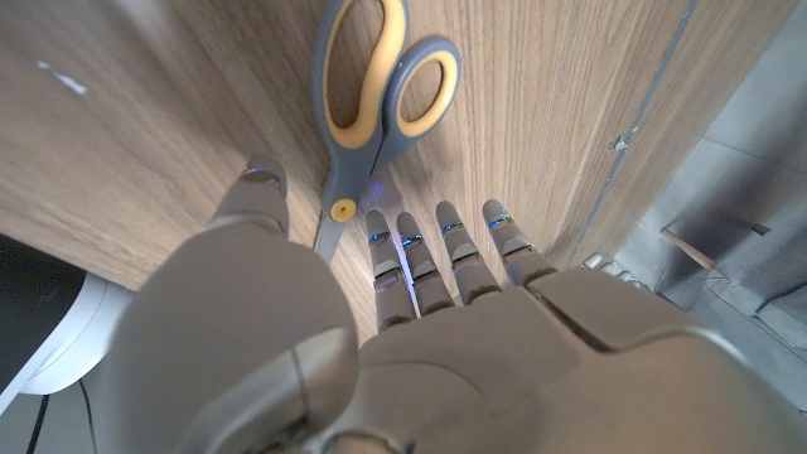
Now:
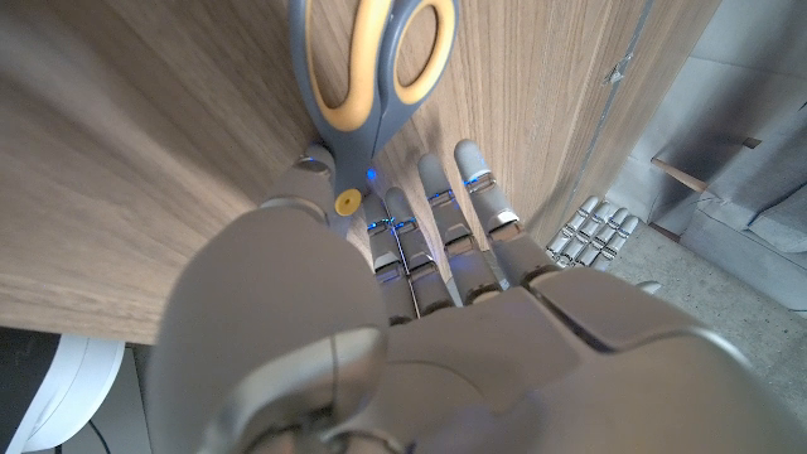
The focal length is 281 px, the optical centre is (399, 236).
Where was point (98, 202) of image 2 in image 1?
[152, 174]
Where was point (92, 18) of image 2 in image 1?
[182, 44]
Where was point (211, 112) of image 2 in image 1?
[251, 120]
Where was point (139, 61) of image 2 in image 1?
[207, 76]
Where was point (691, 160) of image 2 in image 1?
[700, 237]
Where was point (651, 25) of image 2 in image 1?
[657, 105]
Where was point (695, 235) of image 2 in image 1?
[702, 312]
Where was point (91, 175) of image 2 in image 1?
[152, 153]
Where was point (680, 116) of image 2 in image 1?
[691, 192]
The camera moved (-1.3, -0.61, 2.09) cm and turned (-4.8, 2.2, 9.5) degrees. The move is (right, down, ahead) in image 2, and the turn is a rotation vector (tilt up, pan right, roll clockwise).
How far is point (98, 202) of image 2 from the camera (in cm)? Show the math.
Match in image 1: (152, 174)
Lens distortion: small
With the camera's turn undone = (152, 174) rotated by (4.8, -2.2, -9.5) degrees = (119, 191)
Parallax in x = 119 - 98 = 21 px
Pixels from centre = 119 - 399 = -280 px
Depth = (focal length * move right - pixels from centre * move ahead) / parallax = (281 * (-1.3) - (-280) * 2.09) / 21 = (-365.3 - (-585.2)) / 21 = 219.9 / 21 = 10.5 cm
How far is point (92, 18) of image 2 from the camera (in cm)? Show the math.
Match in image 1: (182, 44)
Lens distortion: small, but non-square pixels can throw off triangulation
Depth by eye: about 7.7 cm
